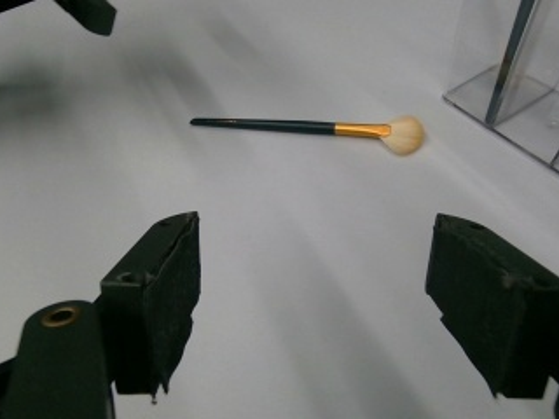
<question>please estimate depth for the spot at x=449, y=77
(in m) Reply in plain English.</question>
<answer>From the viewpoint of this photo, the spot at x=449, y=77 is 0.247 meters away.</answer>
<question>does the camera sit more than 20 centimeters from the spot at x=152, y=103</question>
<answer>Yes</answer>
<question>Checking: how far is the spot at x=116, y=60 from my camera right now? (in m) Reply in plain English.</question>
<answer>The camera is separated from the spot at x=116, y=60 by 0.360 meters.</answer>
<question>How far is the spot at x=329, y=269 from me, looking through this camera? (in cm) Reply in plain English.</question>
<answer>The z-distance from the camera to the spot at x=329, y=269 is 19.8 centimeters.</answer>
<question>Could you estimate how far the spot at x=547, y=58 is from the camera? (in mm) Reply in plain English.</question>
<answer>From where the picture was taken, the spot at x=547, y=58 is about 184 millimeters away.</answer>
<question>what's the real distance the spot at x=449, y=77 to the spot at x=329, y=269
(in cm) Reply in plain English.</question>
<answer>Going straight from the spot at x=449, y=77 to the spot at x=329, y=269 covers 15.3 centimeters.</answer>
